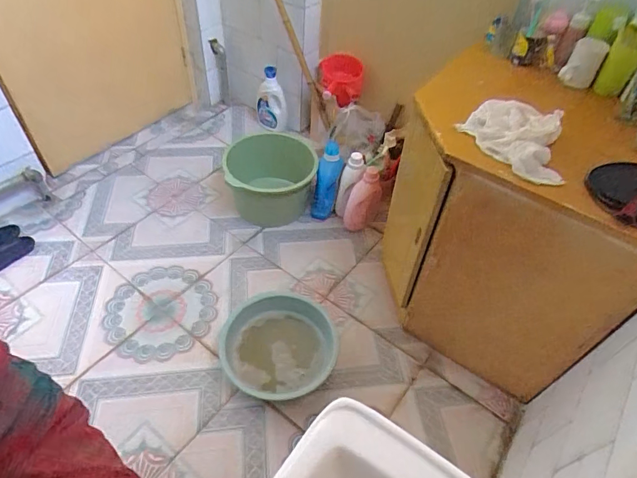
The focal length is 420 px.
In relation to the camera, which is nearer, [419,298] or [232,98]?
[419,298]

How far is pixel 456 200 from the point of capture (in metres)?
0.988

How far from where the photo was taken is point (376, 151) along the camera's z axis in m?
1.708

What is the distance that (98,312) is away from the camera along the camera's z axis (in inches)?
55.80

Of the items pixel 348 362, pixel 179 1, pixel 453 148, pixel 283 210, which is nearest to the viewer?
pixel 453 148

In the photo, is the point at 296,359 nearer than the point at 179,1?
Yes

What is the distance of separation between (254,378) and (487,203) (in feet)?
2.681

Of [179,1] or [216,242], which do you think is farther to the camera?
[179,1]

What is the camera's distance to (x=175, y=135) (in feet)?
7.189

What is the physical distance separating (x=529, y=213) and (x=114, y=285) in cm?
135.9

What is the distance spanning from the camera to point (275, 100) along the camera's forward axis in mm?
2187

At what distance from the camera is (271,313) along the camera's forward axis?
54.51 inches

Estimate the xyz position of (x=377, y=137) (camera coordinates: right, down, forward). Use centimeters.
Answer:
(24.6, -42.6, 176.8)

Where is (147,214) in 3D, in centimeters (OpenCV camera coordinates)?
(-71.8, -10.1, 176.3)

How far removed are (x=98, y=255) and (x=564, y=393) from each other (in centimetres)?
160.3

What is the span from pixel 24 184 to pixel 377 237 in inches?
55.57

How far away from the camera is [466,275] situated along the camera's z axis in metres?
1.142

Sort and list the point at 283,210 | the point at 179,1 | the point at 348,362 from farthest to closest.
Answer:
1. the point at 179,1
2. the point at 283,210
3. the point at 348,362

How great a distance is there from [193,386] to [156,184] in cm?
98.2

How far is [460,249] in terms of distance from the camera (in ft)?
3.601

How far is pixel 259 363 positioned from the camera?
1294 mm

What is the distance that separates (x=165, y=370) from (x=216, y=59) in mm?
1687

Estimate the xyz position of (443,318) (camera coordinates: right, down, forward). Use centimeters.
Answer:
(38.0, 24.1, 128.3)
